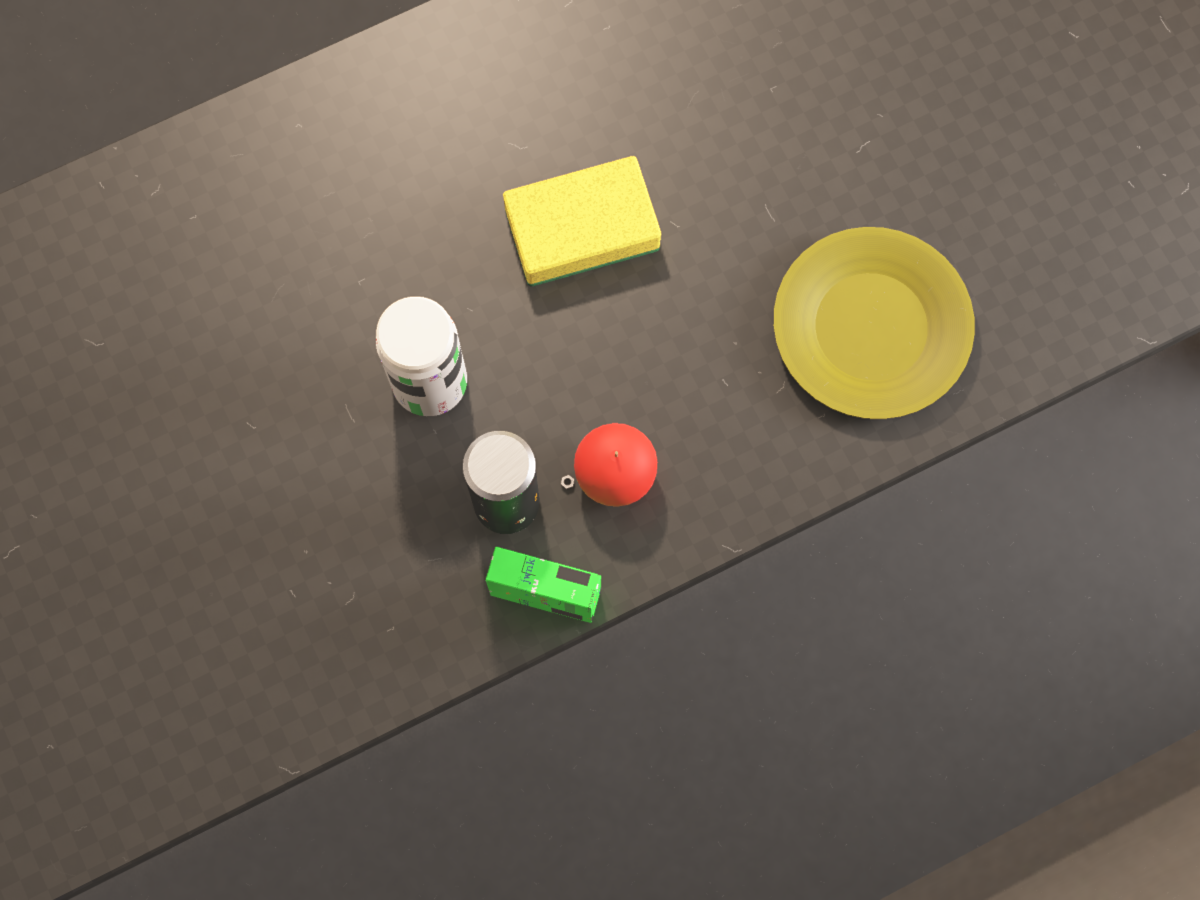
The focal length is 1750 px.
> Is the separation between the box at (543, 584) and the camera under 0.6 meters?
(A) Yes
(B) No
B
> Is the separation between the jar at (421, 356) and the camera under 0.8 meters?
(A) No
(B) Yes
A
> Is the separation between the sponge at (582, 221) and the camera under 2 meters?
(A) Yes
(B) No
A
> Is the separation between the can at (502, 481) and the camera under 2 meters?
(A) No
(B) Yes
B
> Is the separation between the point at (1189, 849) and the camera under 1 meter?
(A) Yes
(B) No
B
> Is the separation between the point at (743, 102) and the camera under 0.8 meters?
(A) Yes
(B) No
B
